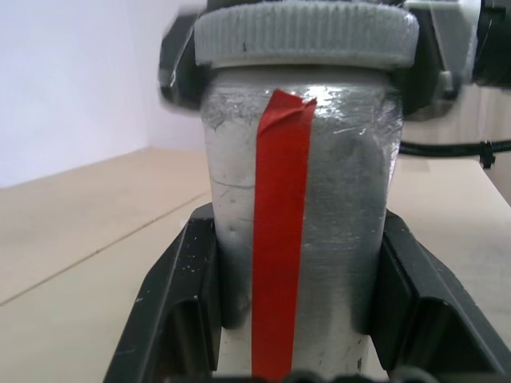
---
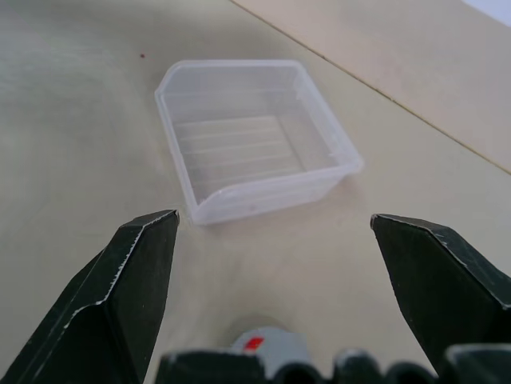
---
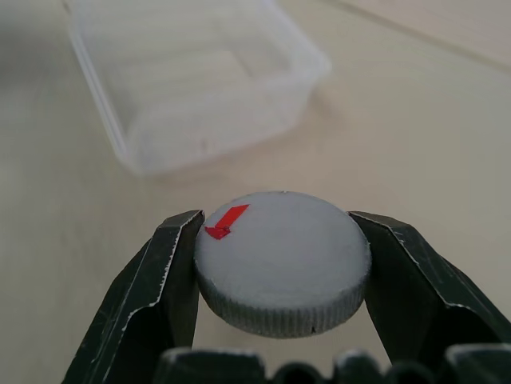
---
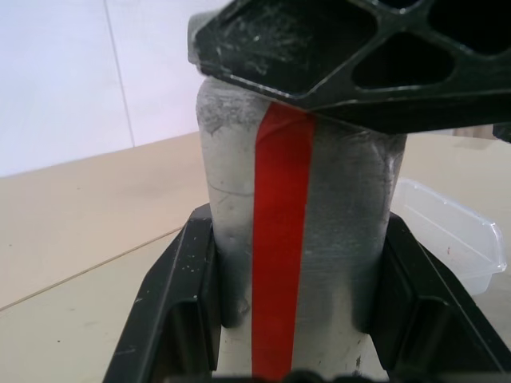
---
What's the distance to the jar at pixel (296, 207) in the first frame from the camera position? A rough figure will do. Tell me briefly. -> Looks like 59 mm.
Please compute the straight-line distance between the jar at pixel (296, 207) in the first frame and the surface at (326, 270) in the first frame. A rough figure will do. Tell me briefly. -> I get 15 mm.
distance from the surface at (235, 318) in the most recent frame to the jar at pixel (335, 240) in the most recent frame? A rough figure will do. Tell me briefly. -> My estimate is 33 mm.
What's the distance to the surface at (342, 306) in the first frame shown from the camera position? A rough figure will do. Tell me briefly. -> I'd say 68 mm.
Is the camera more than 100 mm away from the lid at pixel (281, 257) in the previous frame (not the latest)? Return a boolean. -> false
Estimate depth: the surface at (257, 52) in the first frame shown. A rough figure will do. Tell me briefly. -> I'd estimate 56 mm.
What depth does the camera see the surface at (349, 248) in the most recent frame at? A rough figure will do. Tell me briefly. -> Around 63 mm.
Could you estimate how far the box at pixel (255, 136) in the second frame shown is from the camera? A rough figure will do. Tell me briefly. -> Approximately 244 mm.
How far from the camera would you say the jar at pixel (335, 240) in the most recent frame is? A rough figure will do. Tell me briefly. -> I'd estimate 62 mm.
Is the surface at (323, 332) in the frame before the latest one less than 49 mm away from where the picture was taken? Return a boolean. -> false
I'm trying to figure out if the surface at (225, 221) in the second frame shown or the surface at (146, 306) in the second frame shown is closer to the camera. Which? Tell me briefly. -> The surface at (146, 306) in the second frame shown is closest.
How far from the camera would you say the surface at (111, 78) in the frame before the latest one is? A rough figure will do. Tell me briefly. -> Approximately 189 mm.
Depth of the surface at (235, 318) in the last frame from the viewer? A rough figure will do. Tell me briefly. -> The camera is 76 mm from the surface at (235, 318) in the last frame.
